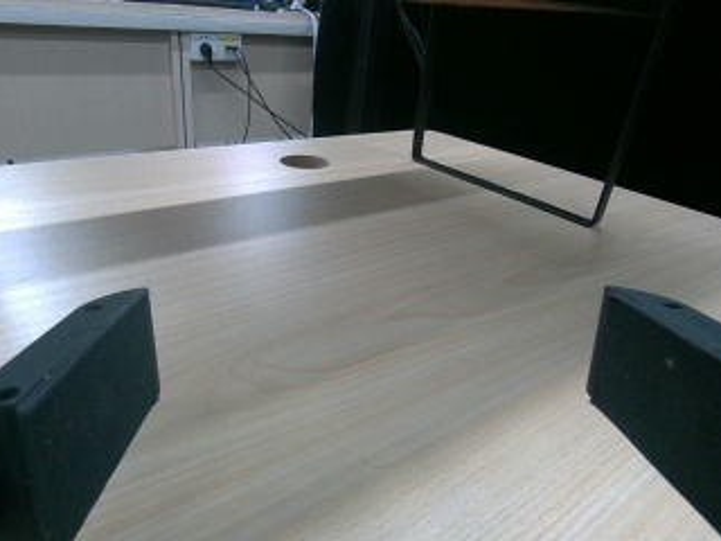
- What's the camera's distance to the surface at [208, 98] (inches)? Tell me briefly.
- 57.3 inches.
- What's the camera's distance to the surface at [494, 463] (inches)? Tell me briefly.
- 7.4 inches.
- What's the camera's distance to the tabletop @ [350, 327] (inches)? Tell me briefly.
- 10.3 inches.
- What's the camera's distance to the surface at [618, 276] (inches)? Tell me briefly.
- 13.8 inches.
